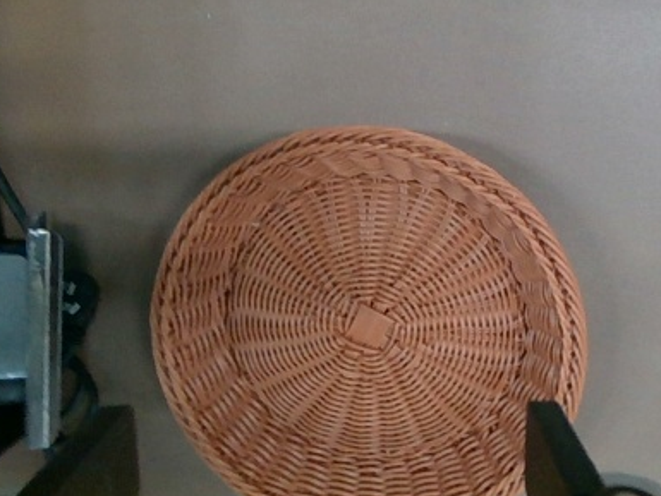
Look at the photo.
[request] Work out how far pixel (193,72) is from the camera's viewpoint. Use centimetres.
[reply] 48.2 cm
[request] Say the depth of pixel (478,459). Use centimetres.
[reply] 47.7 cm
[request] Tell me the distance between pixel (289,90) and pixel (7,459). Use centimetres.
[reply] 39.5 cm
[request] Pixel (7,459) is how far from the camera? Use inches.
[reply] 23.9 in
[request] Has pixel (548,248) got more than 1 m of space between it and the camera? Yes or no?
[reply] no
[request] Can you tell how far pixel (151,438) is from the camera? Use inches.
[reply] 22.5 in
